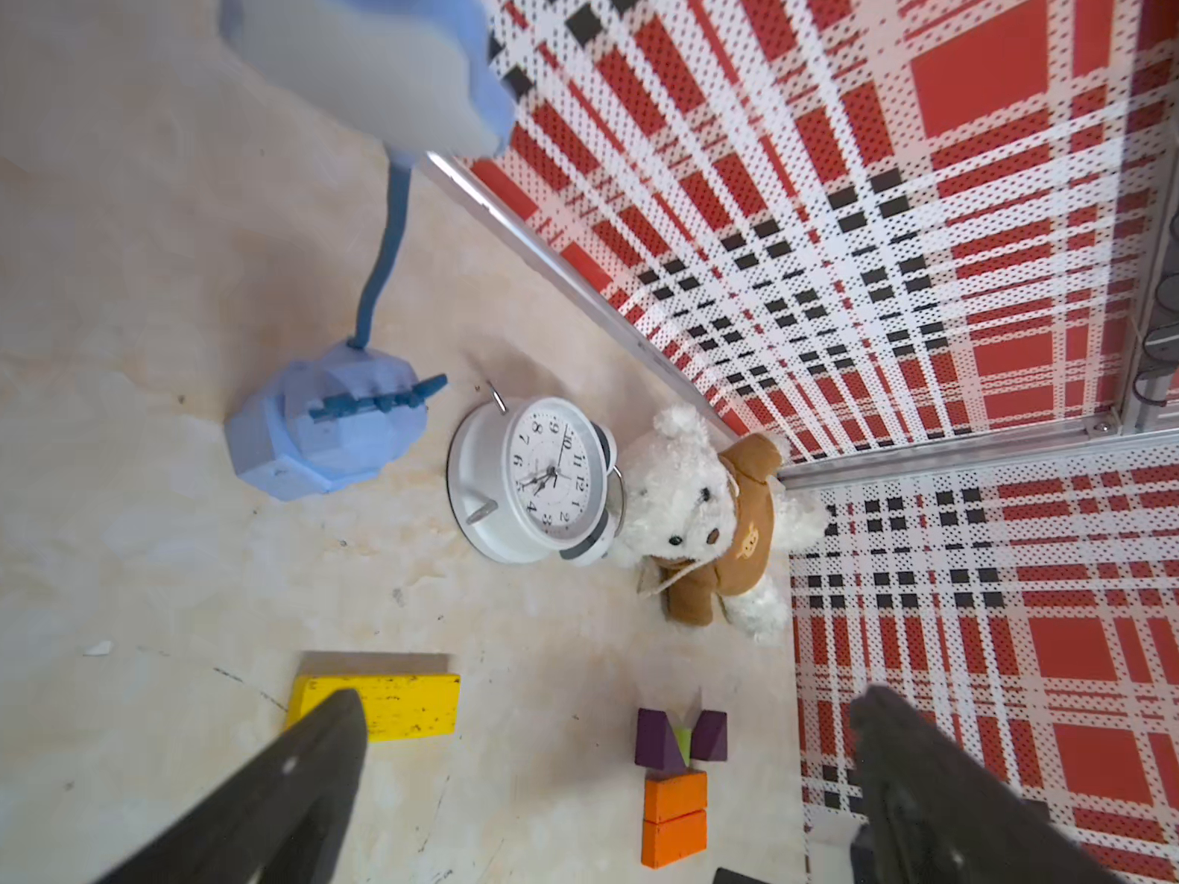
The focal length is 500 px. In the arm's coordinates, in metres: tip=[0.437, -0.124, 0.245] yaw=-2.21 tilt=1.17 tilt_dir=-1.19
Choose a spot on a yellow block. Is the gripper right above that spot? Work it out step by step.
Yellow block: pixel (408, 705)
Going straight down, the gripper lands at: (216, 697)
Gap right in the picture ≈ 0.087 m
Gap up in the picture ≈ -0.005 m
Picture right, in the arm's axes = (cos(yaw), sin(yaw)) = (cos(-2.21), sin(-2.21)) = (-0.597, -0.803)
Picture up, in the arm's axes = (-sin(yaw), cos(yaw)) = (0.803, -0.597)
Move = gap right * picture right + gap up * picture up = 0.087 * (-0.597, -0.803) + (-0.005) * (0.803, -0.597) = (-0.056, -0.067) m
New position = tip + move = (0.437, -0.124) + (-0.056, -0.067) = (0.381, -0.191) m
Length of the move = sqrt((-0.056)^2 + (-0.067)^2) = 0.087 m
Lined up (within 0.02 m)? 0.087 >= 0.02, so no
